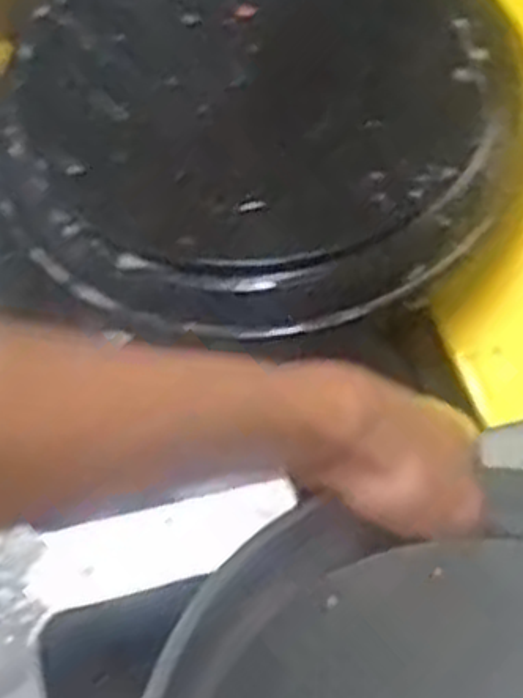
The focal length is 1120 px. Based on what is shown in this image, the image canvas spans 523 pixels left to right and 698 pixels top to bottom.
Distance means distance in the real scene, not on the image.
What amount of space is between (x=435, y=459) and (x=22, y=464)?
0.548 ft

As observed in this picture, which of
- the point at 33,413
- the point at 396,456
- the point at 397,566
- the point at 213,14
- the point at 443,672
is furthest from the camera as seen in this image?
the point at 213,14

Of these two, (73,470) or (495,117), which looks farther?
(495,117)

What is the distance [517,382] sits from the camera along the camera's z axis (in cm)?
65.8

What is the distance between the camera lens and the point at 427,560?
19.17 inches

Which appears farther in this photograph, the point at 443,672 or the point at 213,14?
the point at 213,14

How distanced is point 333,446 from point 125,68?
14.12 inches

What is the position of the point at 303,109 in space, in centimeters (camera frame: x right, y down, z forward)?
(2.5, -14.2, 65.2)

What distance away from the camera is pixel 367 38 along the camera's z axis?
0.677 m

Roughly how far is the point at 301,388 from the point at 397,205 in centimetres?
24.5

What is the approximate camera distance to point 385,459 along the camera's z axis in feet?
1.374

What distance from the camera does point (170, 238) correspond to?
2.009 feet

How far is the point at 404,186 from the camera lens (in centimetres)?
61.4

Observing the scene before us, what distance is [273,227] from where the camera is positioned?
24.07 inches

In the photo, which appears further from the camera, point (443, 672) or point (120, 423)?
point (443, 672)

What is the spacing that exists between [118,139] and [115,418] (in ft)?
1.102

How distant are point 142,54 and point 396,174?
18.4cm

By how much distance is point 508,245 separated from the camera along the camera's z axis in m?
0.684

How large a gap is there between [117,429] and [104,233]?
0.293m

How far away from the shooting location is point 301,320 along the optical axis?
0.617 m

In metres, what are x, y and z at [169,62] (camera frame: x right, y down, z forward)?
(-0.057, -0.177, 0.678)

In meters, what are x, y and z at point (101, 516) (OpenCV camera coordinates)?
(-0.085, 0.088, 0.606)

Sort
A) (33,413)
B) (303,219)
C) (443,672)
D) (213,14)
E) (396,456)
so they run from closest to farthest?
(33,413) → (396,456) → (443,672) → (303,219) → (213,14)
